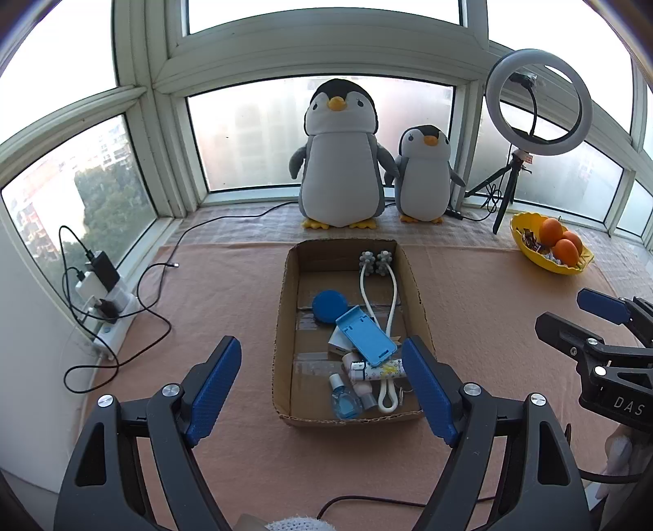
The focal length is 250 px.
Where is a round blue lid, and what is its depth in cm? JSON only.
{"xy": [329, 306], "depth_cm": 34.6}
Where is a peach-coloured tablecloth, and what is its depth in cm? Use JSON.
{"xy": [220, 286], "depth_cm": 41.1}
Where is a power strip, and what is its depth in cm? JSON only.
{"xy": [118, 333], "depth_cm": 31.3}
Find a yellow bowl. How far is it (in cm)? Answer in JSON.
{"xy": [531, 253], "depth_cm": 38.3}
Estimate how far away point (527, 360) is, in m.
0.27
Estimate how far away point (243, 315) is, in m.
0.36
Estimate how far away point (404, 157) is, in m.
0.46
